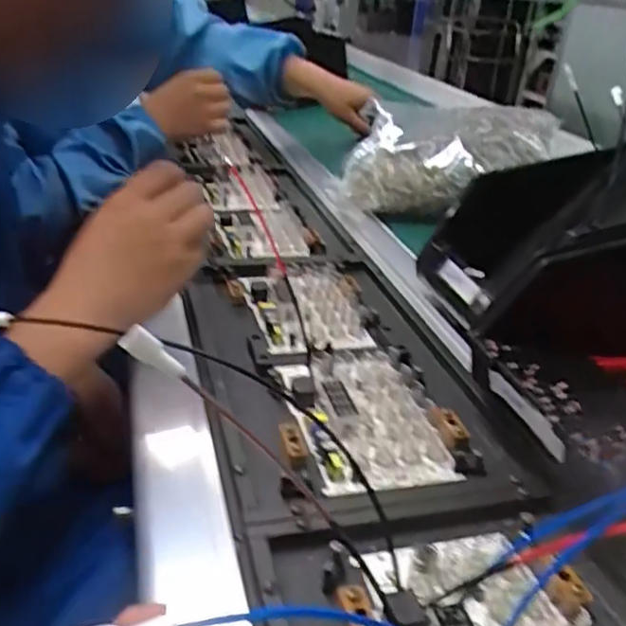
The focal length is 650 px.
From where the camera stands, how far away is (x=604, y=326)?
0.481 meters

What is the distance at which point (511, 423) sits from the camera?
43.0 cm

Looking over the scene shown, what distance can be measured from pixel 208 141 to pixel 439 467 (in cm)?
72.3

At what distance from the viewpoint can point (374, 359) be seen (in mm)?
503

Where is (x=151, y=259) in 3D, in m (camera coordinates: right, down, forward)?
(-0.114, -0.037, 0.452)

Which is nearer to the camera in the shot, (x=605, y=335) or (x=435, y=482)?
(x=435, y=482)

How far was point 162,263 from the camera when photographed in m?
0.460

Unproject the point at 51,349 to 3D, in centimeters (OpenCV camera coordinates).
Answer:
(-18.5, 2.6, 45.6)

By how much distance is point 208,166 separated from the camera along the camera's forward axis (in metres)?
0.938

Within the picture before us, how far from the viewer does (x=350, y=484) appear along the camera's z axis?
389mm

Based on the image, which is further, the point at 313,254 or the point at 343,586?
the point at 313,254

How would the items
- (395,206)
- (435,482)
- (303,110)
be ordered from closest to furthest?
(435,482) < (395,206) < (303,110)

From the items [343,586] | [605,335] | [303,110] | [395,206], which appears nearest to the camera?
[343,586]

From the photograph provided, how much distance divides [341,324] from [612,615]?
31.1 centimetres

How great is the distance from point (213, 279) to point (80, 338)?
0.611 ft

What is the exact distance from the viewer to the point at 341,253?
68.5cm

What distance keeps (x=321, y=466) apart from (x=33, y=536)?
268 millimetres

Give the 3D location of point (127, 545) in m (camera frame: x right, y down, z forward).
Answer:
(-0.149, 0.186, 0.517)

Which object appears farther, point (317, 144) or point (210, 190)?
point (317, 144)

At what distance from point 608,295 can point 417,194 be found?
33.8 centimetres

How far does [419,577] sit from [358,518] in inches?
1.72

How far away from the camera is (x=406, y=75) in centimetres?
124.1

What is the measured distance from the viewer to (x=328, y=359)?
498 mm
